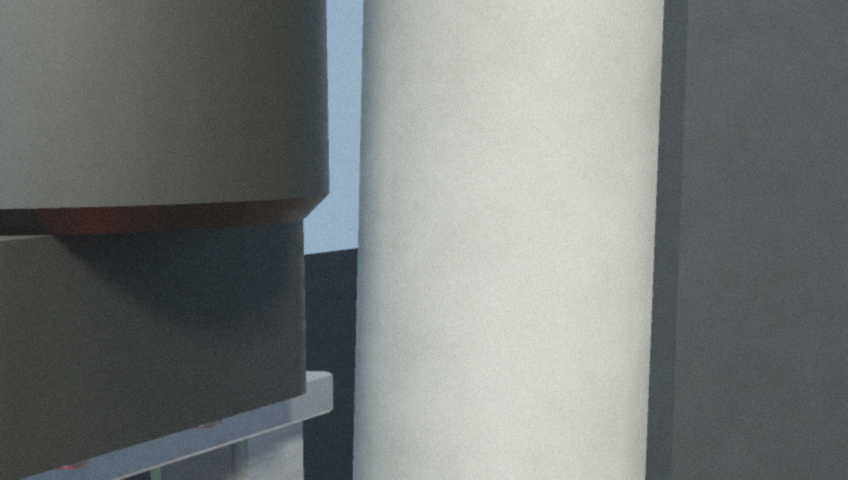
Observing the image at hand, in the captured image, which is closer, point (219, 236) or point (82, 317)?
point (82, 317)

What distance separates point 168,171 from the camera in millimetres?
241

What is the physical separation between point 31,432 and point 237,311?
51 mm

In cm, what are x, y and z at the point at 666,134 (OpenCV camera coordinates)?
(22.9, -10.0, 211.0)

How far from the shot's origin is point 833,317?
2252 millimetres

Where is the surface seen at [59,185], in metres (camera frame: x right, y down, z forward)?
(-0.039, -0.006, 0.236)

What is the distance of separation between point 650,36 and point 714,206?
1.582 m

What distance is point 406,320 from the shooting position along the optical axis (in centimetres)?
56.1

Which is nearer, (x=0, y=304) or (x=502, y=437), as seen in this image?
(x=0, y=304)

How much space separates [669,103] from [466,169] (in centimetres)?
157.3

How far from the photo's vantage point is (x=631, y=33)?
55.4 cm

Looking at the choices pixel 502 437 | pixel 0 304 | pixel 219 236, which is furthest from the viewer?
pixel 502 437

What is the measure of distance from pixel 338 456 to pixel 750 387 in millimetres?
1968

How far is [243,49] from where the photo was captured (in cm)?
24.8

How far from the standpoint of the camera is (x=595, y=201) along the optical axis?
55.4 centimetres

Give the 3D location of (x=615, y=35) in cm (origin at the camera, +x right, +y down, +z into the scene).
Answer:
(4.7, -5.0, 55.1)

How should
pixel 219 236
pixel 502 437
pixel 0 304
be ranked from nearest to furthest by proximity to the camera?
pixel 0 304, pixel 219 236, pixel 502 437

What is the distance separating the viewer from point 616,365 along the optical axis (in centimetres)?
56.5

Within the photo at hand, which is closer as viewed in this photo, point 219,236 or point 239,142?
point 239,142

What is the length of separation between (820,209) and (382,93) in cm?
170.2

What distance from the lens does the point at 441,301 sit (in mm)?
554

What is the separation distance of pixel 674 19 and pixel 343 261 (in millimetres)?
3800

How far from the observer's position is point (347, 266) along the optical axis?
5.787m
